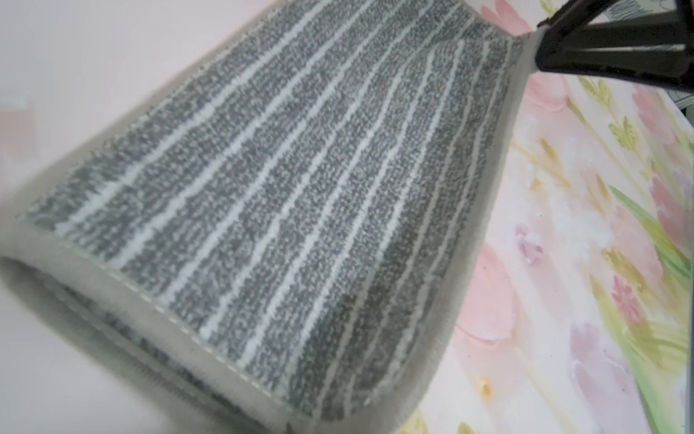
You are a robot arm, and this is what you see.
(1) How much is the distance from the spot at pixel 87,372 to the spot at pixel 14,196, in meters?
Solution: 0.051 m
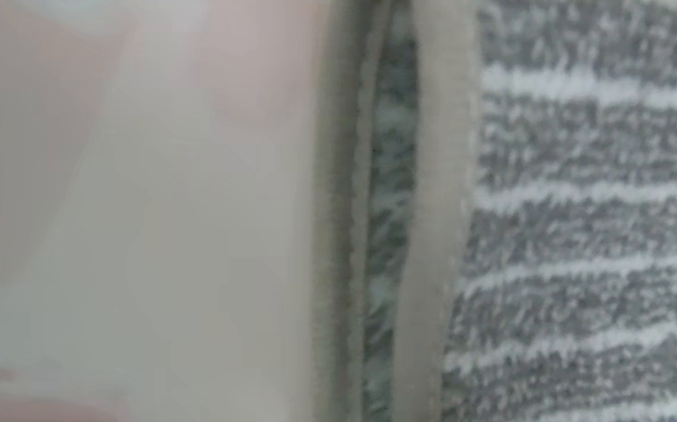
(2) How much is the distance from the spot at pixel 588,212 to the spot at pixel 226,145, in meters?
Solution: 0.054 m
